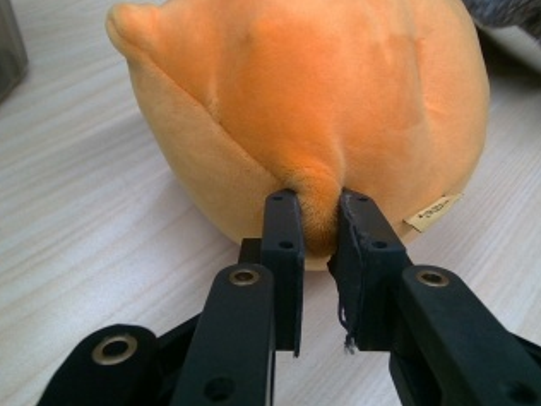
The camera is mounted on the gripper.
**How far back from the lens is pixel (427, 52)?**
Looks like 10.7 centimetres.

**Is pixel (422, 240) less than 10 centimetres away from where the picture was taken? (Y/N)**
N

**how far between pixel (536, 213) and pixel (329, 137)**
About 18.2 centimetres apart.

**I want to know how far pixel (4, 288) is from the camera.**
About 15.0 centimetres from the camera.

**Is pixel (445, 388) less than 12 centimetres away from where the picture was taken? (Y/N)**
Y

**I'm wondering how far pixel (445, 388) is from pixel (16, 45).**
roughly 24.7 centimetres

